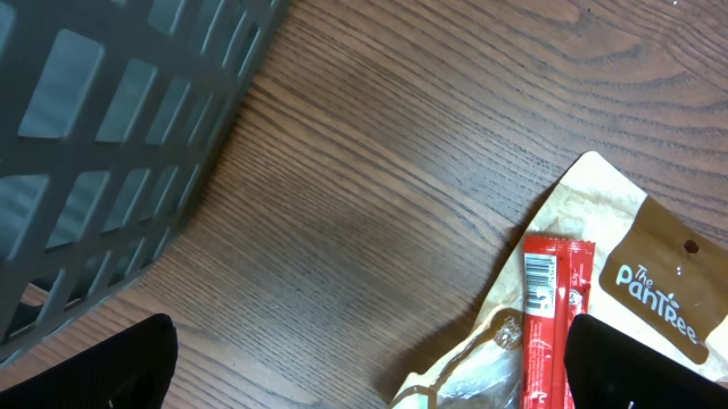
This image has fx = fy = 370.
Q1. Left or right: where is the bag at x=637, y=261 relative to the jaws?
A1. Right

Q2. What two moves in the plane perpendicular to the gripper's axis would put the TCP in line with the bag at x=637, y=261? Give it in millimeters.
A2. Right: 150 mm / down: 43 mm

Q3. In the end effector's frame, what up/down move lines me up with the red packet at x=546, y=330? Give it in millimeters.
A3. Down: 73 mm

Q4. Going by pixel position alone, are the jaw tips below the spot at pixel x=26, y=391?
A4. No

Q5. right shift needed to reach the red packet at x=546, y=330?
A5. Yes

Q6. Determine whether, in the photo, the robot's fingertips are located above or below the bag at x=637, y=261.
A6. Below

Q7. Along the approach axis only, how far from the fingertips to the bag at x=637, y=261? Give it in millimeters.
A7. 96 mm

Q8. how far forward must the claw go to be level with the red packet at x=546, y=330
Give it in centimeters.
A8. 7.6 cm

